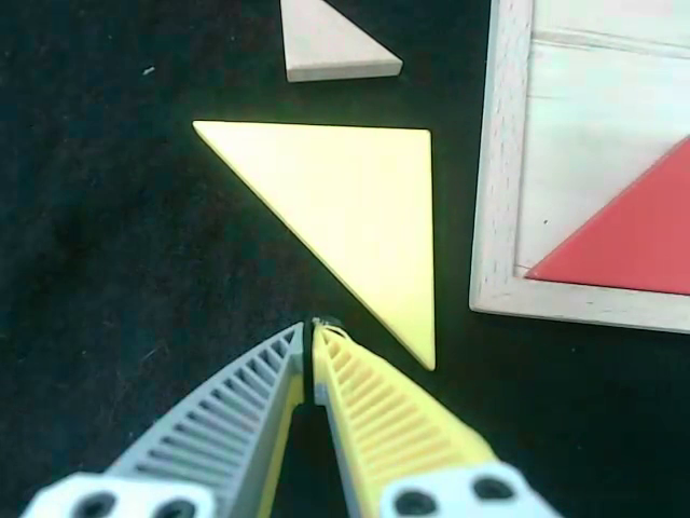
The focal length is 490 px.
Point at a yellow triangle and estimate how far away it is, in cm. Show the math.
Location: (356, 206)
Edge pixels: (309, 248), (429, 131)
Size in pixels = √((429 - 309)² + (248 - 131)²) = 168 px
True size ≈ 4.9 cm
Depth = focal length × true size / size in pixels = 490 × 4.9 / 168 = 14.3 cm
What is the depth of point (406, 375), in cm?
13.7
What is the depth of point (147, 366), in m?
0.136
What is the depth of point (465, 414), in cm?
13.6
